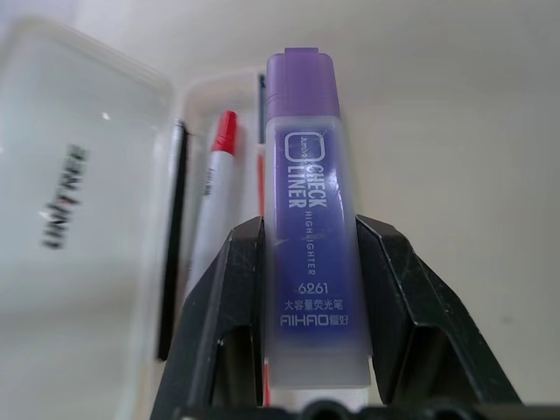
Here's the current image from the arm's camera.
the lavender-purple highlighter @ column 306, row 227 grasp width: 1 inch
